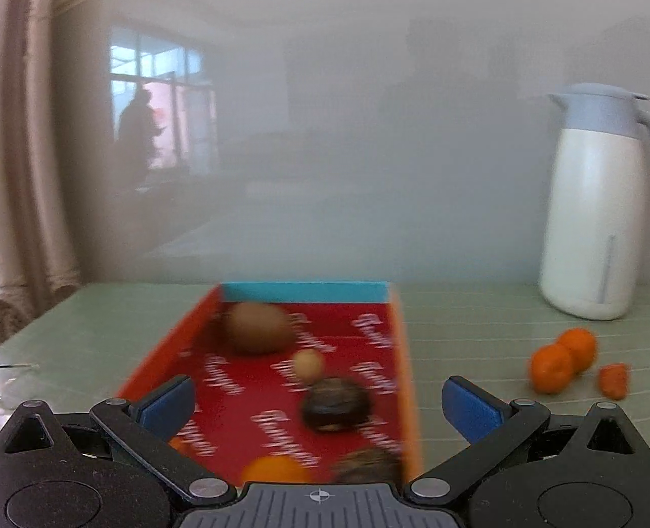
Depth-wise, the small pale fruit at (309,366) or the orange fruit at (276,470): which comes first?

the orange fruit

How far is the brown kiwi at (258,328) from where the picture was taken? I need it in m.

around 0.317 meters

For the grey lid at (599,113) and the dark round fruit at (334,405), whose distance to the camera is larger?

the grey lid

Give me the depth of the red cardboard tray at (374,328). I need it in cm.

around 35.5 centimeters

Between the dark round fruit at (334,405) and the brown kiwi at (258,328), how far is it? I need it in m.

around 0.113 meters

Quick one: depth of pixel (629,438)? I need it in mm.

around 63 millimeters

